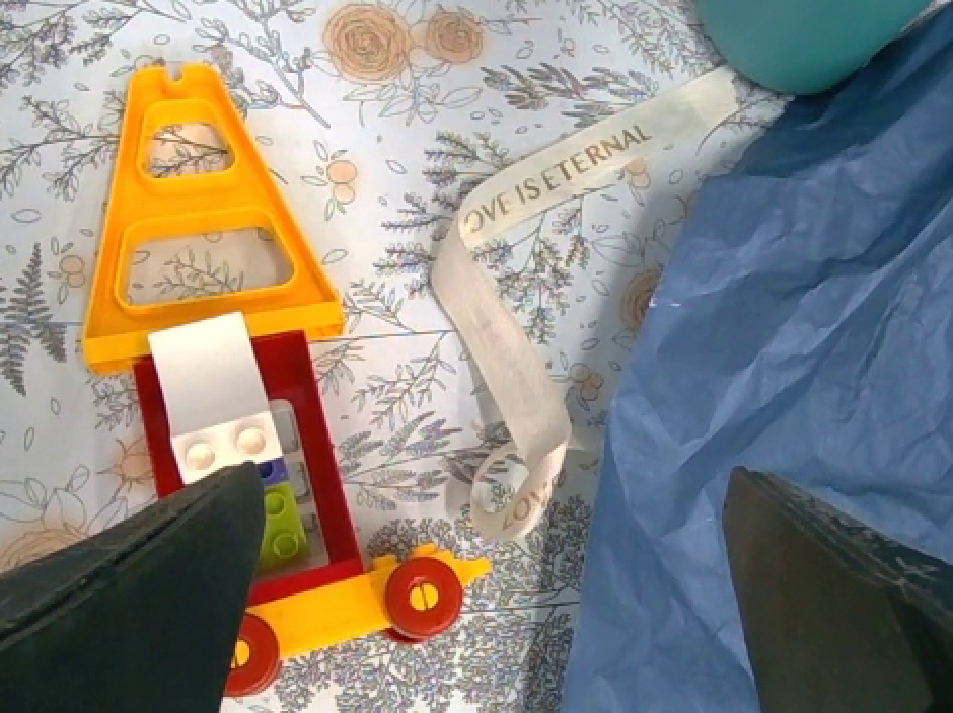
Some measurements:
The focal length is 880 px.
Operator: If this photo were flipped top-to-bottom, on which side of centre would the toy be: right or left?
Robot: left
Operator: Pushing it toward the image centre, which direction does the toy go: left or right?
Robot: right
